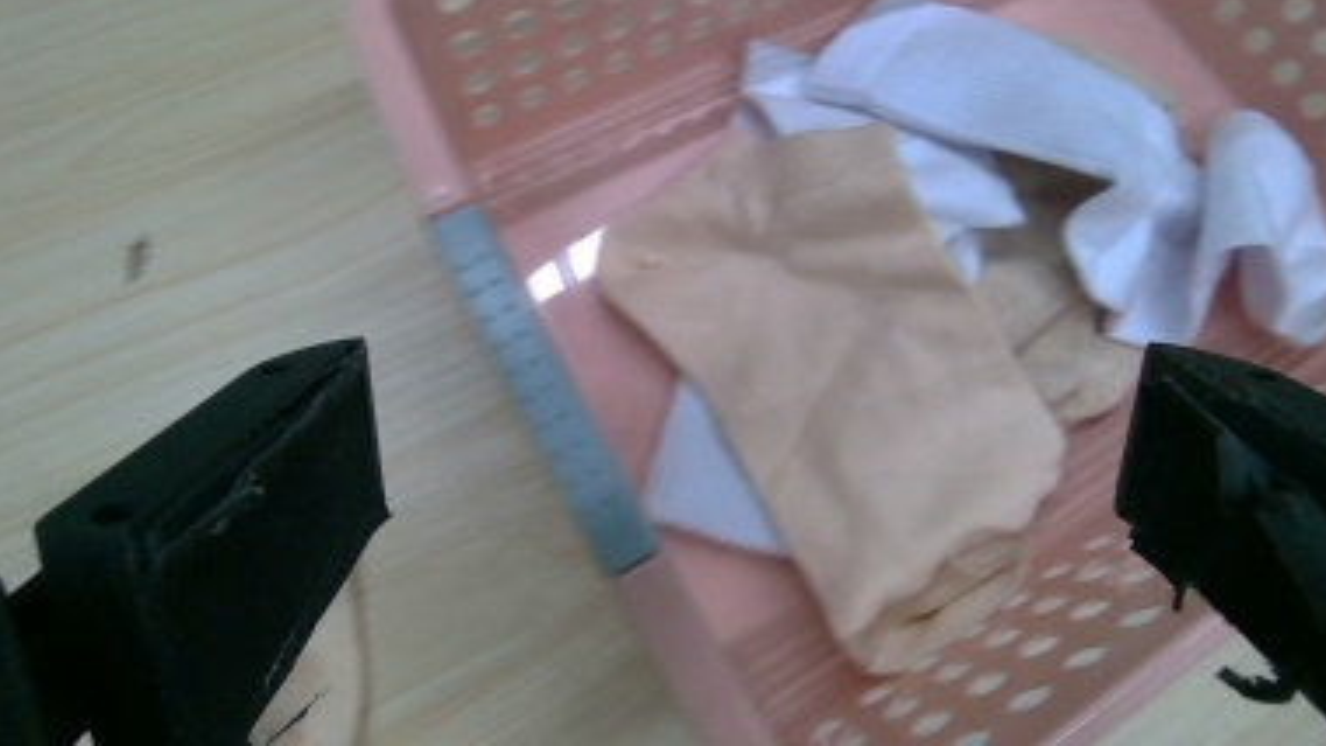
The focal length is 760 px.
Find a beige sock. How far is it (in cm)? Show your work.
Pixel: (778, 271)
Edges: (711, 160), (1002, 592)
Size in pixels = sqrt((1002 - 711)^2 + (592 - 160)^2) = 521 px
Real size: about 14.7 cm
Distance from the camera = focal length * real size / size in pixels = 760 * 14.7 / 521 = 21.4 cm
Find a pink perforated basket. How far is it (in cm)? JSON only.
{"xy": [551, 29], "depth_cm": 21.4}
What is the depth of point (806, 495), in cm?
20.3
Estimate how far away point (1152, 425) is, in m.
0.086
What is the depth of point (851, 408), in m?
0.207
